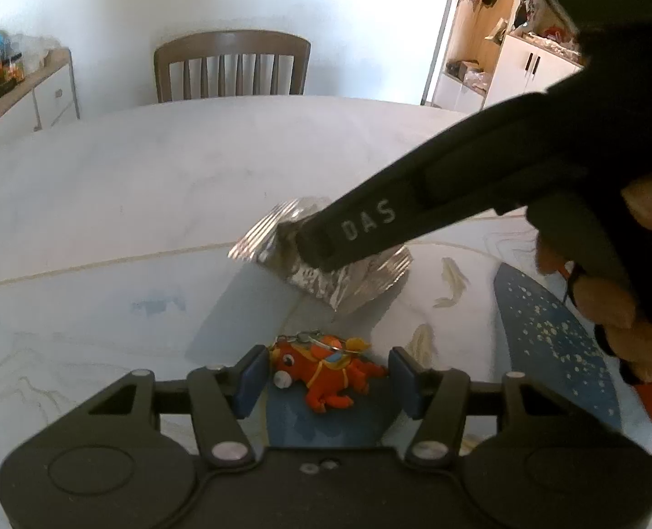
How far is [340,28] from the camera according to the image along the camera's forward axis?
2.930 ft

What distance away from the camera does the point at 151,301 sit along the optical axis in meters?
0.173

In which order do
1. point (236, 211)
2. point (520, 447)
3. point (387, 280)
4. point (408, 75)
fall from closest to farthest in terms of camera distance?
point (520, 447)
point (387, 280)
point (236, 211)
point (408, 75)

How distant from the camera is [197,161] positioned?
285mm

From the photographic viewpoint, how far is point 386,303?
0.195 m

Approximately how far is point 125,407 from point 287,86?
95.7cm

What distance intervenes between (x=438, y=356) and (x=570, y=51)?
7.482 ft

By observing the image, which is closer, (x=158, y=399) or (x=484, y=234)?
(x=158, y=399)

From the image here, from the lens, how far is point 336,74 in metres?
1.003

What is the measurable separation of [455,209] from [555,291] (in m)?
0.210

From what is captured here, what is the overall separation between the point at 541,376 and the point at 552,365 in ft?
0.051

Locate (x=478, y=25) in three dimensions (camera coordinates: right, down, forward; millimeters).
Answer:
(1198, -1910, 1995)

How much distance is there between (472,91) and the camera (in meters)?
2.123

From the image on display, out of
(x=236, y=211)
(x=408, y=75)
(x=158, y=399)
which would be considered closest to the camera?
(x=158, y=399)

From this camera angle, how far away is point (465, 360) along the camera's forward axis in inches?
6.80

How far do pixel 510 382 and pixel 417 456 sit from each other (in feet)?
0.140

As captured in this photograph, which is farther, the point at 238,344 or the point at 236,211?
the point at 236,211

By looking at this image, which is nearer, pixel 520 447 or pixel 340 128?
pixel 520 447

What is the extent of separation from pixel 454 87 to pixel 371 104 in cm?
237.5

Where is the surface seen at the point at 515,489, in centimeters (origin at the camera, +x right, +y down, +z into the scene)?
(3.3, 3.9, 4.2)

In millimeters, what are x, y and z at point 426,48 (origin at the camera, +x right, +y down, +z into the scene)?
(360, -784, 1009)

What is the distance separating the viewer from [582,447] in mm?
48

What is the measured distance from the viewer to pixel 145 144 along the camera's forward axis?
29.8cm
